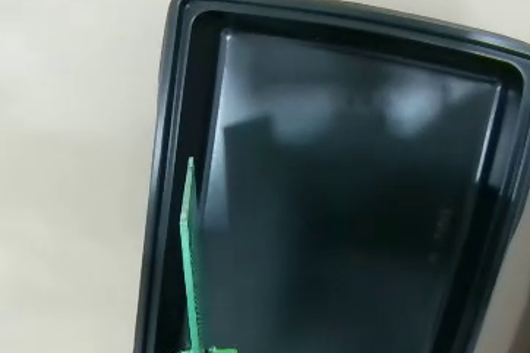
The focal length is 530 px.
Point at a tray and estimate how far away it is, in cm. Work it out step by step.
Pixel: (362, 139)
Opposite edges: (151, 187), (500, 264)
Apparent size = sqrt((500 - 151)**2 + (264 - 187)**2) = 357 px
Actual size ~ 13.3 cm
Depth = focal length * actual size / apparent size = 530 * 13.3 / 357 = 19.7 cm
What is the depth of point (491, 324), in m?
0.208
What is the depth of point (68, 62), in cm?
23.5
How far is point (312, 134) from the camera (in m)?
0.209
